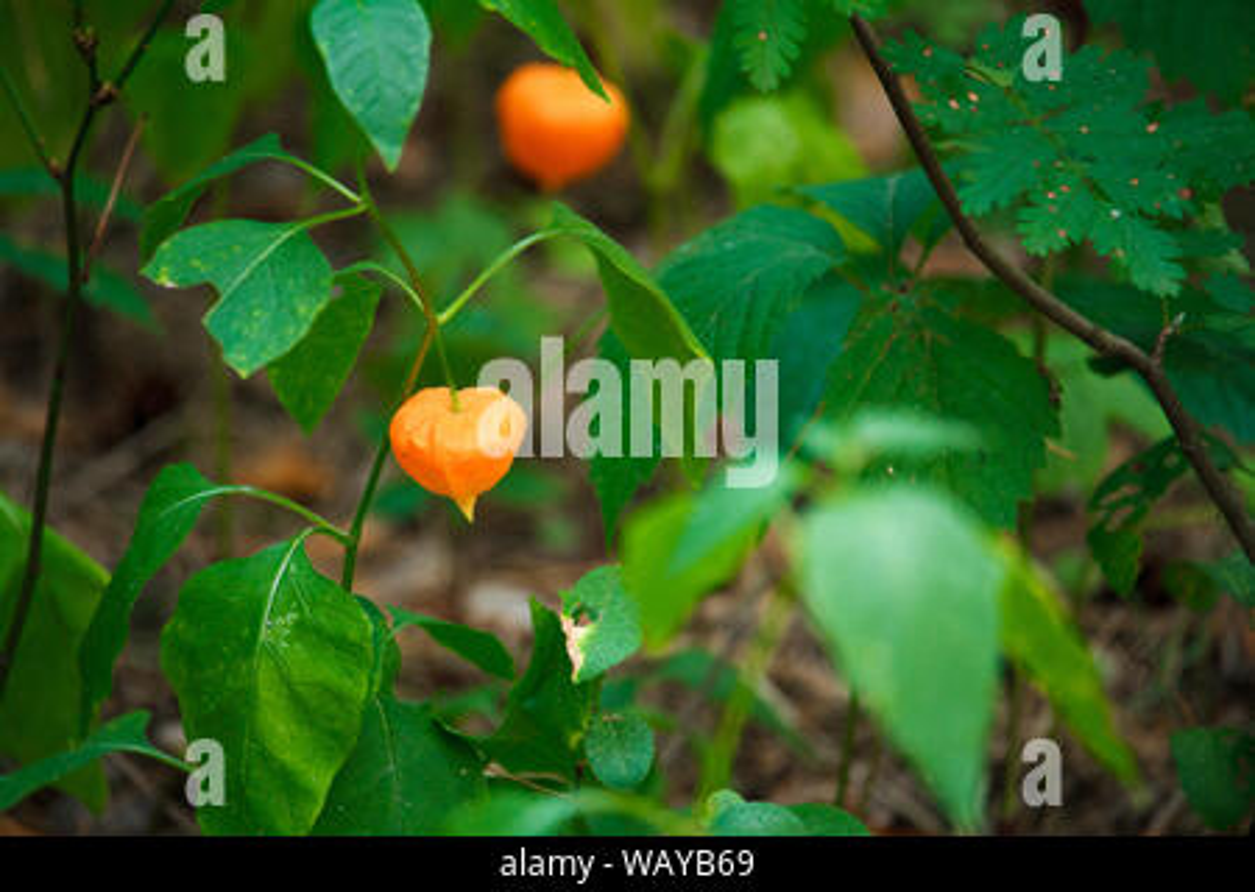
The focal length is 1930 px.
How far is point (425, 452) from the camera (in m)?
0.607
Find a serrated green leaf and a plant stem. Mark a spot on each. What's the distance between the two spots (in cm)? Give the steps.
Serrated green leaf: at (913, 625), depth: about 42.8 cm
Plant stem: at (746, 692), depth: about 59.7 cm
Offset across the image: about 4.5 cm
Depth offset = 59.7 - 42.8 = 16.9 cm
Distance = sqrt(offset across the image^2 + depth offset^2) = sqrt(4.5^2 + 16.9^2) = 17.5 cm
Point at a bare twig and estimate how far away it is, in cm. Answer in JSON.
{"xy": [112, 199], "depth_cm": 74.9}
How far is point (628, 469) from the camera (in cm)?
72.1
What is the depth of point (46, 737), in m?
0.800
